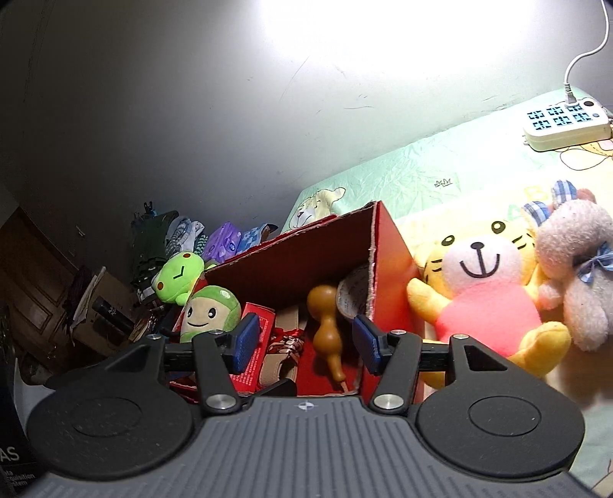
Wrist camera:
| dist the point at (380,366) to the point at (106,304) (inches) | 43.8 |
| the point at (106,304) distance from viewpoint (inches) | 34.0 |
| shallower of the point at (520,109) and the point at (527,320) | point at (527,320) |
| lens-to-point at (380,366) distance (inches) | 3.6 |
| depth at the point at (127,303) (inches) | 43.1 |
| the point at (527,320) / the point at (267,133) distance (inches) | 26.2 |
